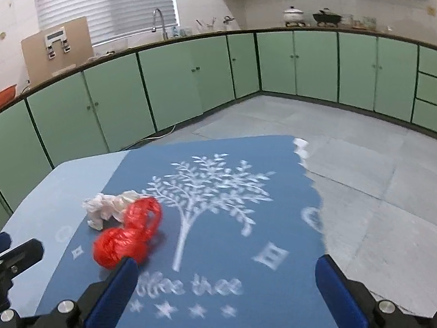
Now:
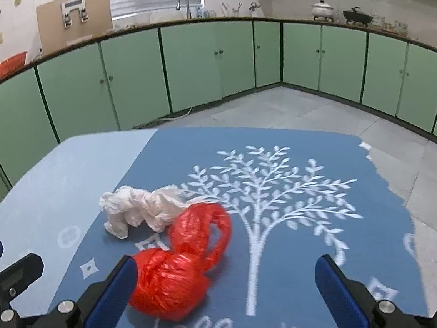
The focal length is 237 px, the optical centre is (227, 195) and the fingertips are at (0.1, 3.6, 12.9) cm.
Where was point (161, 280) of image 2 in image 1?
[114, 244]
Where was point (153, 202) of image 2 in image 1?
[117, 202]
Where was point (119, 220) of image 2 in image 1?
[97, 217]
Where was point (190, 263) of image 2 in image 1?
[133, 234]
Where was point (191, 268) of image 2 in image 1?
[134, 237]
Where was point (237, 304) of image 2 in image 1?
[167, 262]
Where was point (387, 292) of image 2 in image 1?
[279, 252]
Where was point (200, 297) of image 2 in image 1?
[141, 257]
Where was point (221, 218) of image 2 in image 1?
[154, 206]
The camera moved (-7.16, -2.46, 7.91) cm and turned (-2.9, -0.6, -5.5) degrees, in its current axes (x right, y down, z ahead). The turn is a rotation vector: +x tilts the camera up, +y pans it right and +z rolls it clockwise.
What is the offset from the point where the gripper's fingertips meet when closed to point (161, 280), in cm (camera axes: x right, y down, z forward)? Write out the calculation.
Match in image 1: (114, 244)
Lens distortion: large, but it has little effect on this depth
Without the rotation = (114, 244) rotated by (2.9, 0.6, 5.5) degrees = (114, 221)
Shift in y = 221 − 280 = -59 px
Pixels from centre = 221 − 195 = 26 px
Depth = (focal length × move down − pixels from centre × move ahead) / shift = (237 × (-2.46) − 26 × 7.91) / (-59) = (-583.02 − 205.66) / (-59) = -788.68 / (-59) = 13.4 cm
Right of the camera ≈ -4.1 cm
Down from the camera ≈ 5.2 cm
From the fingertips = (right, down, depth) − fingertips = (-4.1, 5.2, 13.4) − (0.1, 3.6, 12.9) = (-4.2, 1.6, 0.5) cm
Is that point where the fingertips would close? maybe
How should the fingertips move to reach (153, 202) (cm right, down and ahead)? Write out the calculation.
Match in image 1: (117, 202)
Lens distortion: too large to triangulate
Depth ≈ 19.6 cm
Right of the camera ≈ -6.3 cm
Down from the camera ≈ 0.6 cm
From the fingertips = (right, down, depth) − fingertips = (-6.3, 0.6, 19.6) − (0.1, 3.6, 12.9) = (-6.4, -3.0, 6.7) cm
Is that point where the fingertips would close? no
